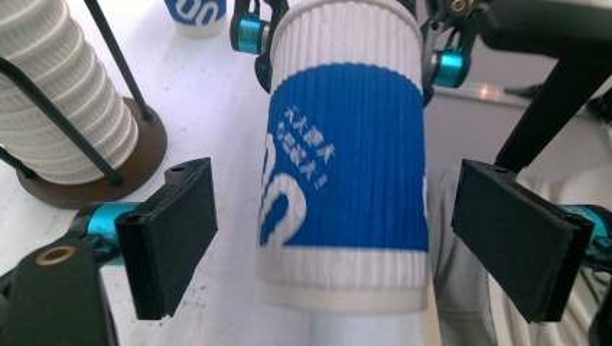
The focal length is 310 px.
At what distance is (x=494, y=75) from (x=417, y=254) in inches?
57.50

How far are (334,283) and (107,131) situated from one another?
202 millimetres

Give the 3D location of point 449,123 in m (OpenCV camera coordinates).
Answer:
(0.524, -0.174, 1.130)

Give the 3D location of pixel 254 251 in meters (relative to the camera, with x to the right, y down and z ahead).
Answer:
(-0.035, 0.056, 0.219)

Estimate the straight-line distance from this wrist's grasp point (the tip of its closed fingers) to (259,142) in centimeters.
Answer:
17.0

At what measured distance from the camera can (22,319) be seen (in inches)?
1.87

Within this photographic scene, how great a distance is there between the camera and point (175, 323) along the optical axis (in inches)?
7.54

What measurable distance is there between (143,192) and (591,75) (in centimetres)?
46.5

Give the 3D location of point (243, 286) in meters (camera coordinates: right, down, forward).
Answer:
(-0.041, 0.076, 0.206)

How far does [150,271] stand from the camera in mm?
68

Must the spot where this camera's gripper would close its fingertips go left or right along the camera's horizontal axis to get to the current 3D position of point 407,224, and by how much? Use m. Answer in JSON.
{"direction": "right", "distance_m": 0.019}

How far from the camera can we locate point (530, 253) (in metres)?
0.070

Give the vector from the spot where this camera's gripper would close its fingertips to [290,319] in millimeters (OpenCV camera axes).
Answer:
(-20, 87, 84)

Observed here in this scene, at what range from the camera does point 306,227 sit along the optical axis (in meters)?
0.087

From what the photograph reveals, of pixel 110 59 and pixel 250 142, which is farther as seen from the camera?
pixel 110 59

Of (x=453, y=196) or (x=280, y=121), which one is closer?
(x=280, y=121)

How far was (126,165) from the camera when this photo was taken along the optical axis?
237 mm

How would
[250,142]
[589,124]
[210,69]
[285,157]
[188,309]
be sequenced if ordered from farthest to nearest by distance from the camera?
[589,124] → [210,69] → [250,142] → [188,309] → [285,157]

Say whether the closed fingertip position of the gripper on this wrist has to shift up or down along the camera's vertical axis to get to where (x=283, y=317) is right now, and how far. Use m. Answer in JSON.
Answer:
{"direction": "down", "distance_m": 0.086}

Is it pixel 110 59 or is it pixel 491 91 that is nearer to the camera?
pixel 110 59

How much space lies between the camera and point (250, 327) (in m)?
0.193

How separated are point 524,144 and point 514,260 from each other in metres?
0.459

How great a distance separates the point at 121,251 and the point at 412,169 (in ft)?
0.256

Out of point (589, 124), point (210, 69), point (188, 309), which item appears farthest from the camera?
point (589, 124)

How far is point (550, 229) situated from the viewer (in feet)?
0.212

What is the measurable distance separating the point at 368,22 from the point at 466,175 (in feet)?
0.190

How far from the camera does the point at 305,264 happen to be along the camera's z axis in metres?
0.086
